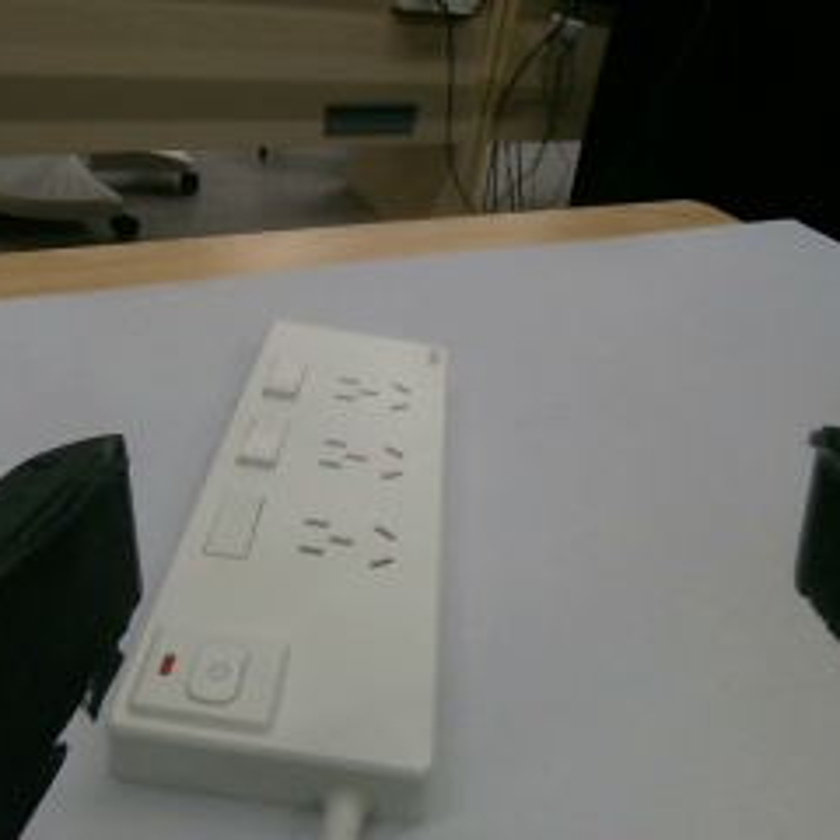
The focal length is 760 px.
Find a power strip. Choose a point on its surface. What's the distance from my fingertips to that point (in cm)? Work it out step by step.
Where the fingertips would meet: at (453, 470), depth ≈ 11.4 cm
Power strip: at (271, 708), depth ≈ 20.2 cm
Ahead = object depth - fingertip depth = 20.2 - 11.4 = 8.8 cm
Right of the fingertips ≈ -4.1 cm
Down from the fingertips ≈ 6.9 cm
Distance = sqrt(ahead^2 + right^2 + down^2) = sqrt(8.8^2 + (-4.1)^2 + 6.9^2) = 11.9 cm
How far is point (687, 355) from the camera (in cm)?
44.6
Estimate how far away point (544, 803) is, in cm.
21.8
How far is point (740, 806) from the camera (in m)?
0.225
